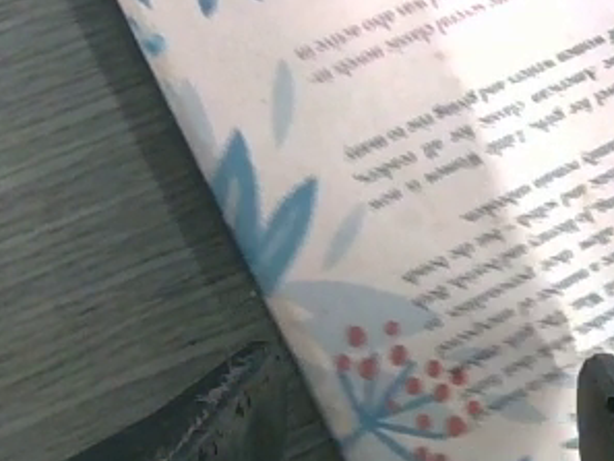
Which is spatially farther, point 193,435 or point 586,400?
point 586,400

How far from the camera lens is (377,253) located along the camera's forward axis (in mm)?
151

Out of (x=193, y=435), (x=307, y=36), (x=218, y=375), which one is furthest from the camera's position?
(x=307, y=36)

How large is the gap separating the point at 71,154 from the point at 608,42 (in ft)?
0.319

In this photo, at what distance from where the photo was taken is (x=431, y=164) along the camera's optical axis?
0.496ft

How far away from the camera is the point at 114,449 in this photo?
0.100m

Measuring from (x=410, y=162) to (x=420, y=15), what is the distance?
0.082ft

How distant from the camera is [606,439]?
0.110m

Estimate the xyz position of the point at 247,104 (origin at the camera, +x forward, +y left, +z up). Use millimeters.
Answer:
(150, 9, 21)

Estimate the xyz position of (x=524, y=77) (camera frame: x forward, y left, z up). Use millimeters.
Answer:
(152, -38, 27)

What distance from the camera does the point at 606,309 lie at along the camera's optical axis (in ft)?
0.507

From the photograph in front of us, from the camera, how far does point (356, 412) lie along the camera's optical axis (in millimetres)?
153

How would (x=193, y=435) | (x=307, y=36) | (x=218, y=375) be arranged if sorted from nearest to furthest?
(x=193, y=435) < (x=218, y=375) < (x=307, y=36)

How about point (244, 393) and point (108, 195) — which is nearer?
point (244, 393)

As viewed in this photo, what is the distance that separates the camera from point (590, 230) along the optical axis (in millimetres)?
154

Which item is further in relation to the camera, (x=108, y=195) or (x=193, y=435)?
(x=108, y=195)

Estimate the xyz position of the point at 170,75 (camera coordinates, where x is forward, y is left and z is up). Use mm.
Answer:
(150, 21, 25)

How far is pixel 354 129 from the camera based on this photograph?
0.150m

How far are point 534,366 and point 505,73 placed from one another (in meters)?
0.052

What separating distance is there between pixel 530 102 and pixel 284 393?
65 millimetres

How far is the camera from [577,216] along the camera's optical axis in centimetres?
15.4

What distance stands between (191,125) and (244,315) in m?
0.039

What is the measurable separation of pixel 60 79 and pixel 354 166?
5.5 cm
